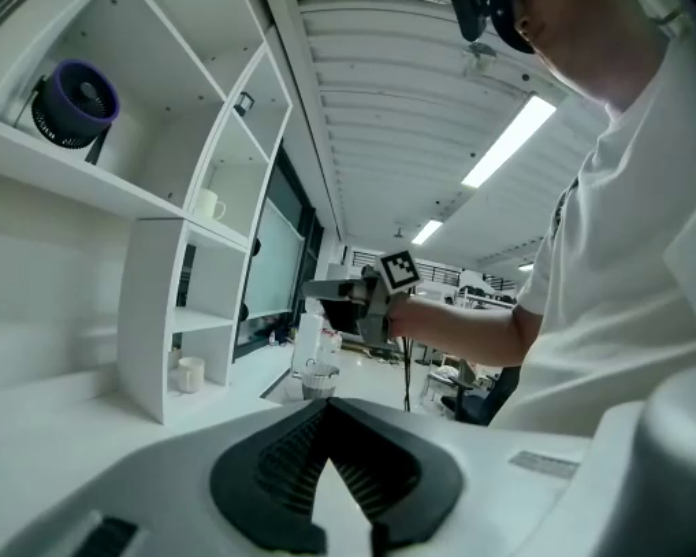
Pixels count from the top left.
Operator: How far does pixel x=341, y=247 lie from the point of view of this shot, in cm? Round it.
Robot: Somewhere near 494 centimetres.
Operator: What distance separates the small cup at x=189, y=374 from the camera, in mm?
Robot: 455 millimetres from the camera.
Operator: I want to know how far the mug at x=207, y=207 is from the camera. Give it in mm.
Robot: That's 496 millimetres.
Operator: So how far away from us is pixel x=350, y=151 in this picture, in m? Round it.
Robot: Approximately 2.42 metres.
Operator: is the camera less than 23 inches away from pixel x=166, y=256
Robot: Yes
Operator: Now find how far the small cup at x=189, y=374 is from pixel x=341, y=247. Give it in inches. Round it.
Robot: Estimated: 181 inches.
